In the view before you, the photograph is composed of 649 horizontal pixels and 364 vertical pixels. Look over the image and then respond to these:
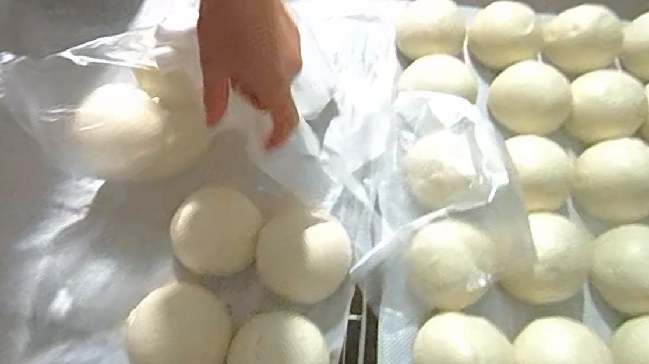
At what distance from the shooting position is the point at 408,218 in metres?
0.460

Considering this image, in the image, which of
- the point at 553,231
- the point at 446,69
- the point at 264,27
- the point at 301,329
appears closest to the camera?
the point at 264,27

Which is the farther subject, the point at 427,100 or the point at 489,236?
the point at 427,100

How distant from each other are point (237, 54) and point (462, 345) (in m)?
0.304

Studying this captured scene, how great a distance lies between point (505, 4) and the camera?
0.553 m

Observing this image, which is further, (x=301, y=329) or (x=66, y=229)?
(x=66, y=229)

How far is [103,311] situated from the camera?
41.3cm

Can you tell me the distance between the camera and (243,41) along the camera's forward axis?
310 mm

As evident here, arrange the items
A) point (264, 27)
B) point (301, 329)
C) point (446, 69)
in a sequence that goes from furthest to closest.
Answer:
1. point (446, 69)
2. point (301, 329)
3. point (264, 27)

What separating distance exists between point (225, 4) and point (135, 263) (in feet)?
0.869

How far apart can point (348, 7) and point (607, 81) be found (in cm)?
32.1

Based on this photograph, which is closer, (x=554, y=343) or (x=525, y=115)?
(x=554, y=343)

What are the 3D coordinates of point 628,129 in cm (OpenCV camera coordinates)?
(34.1, -5.9, 52.4)

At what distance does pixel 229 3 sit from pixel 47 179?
303 millimetres

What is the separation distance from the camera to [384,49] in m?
0.552

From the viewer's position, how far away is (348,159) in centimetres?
48.9

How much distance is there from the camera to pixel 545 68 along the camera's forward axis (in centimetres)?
53.2

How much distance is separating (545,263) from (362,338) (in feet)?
0.586

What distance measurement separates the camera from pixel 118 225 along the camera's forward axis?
445 mm

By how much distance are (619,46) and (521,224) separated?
34.0cm

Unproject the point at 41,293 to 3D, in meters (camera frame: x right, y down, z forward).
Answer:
(-0.264, 0.104, 0.418)

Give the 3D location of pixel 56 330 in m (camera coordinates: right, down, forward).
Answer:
(-0.239, 0.133, 0.402)

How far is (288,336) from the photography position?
1.258 ft
